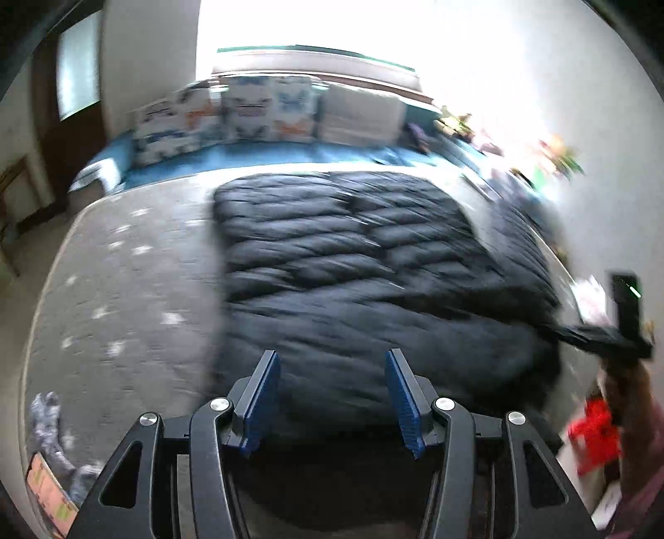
At what distance from the camera does the point at column 196, row 402 appear? Answer in metres. Round it. Answer: 0.21 m.
What is the depth value of the point at column 519, row 324? Answer in metres. Round it. Answer: 0.28 m.
How far off is the point at column 173, row 151 from the point at column 519, row 324? Answer in metres. Round it. Answer: 1.72 m.
Tell me if the point at column 328, row 435 is nearer to the camera than 0.12 m. Reply YES or NO. Answer: NO.
I'd like to know which is nearer the camera: the point at column 173, row 151 or the point at column 166, row 416. Answer: The point at column 166, row 416.
